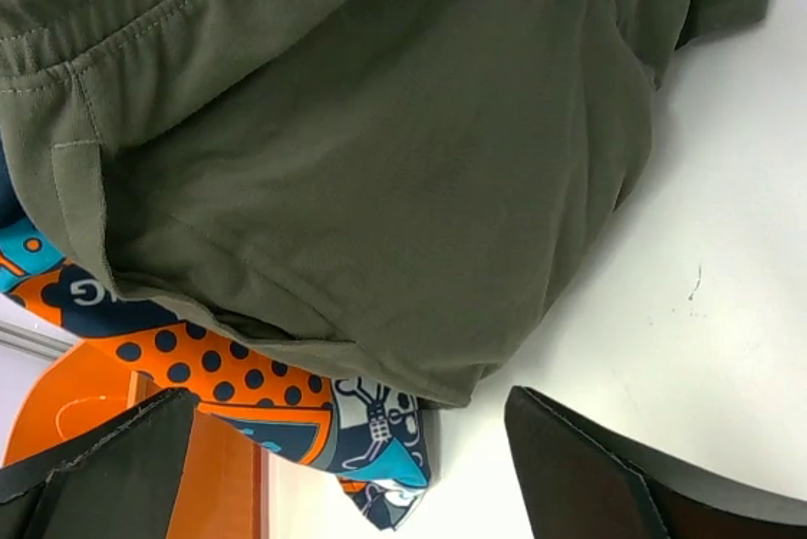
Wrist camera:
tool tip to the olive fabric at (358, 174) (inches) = 5.1
